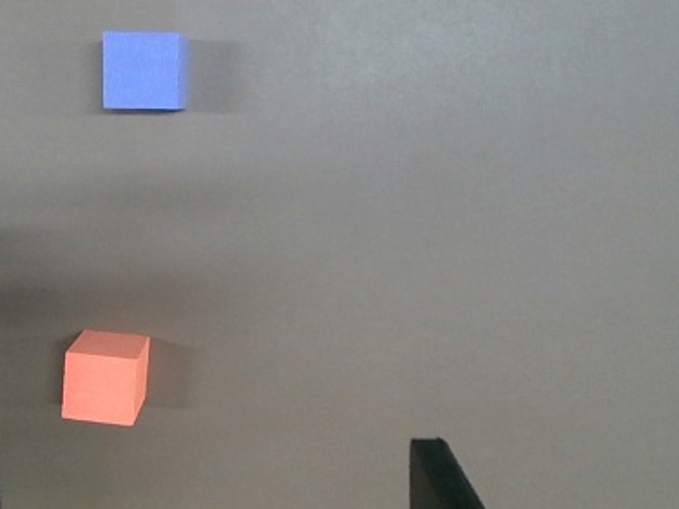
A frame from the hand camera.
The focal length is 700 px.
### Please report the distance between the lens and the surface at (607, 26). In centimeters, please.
roughly 61.1 cm

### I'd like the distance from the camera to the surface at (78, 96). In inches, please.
roughly 23.0 in

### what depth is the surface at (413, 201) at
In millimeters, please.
roughly 632 mm

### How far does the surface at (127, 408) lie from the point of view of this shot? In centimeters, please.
roughly 59.1 cm

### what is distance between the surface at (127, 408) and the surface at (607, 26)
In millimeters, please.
roughly 521 mm

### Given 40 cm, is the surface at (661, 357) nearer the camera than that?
no

